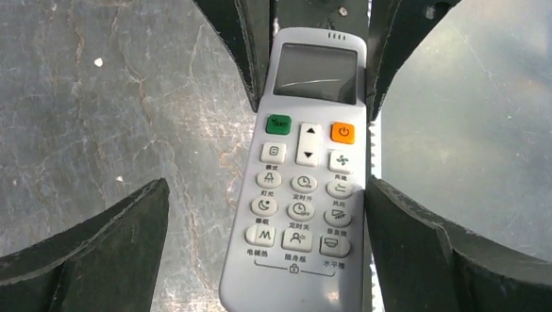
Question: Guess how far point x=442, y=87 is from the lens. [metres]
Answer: 0.485 metres

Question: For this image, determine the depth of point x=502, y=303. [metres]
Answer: 0.063 metres

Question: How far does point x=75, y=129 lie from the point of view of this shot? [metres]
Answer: 0.319 metres

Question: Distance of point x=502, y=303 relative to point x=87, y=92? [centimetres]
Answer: 33.1 centimetres

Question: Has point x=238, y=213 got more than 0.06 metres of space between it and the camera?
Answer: Yes

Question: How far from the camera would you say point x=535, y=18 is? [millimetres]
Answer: 576 millimetres

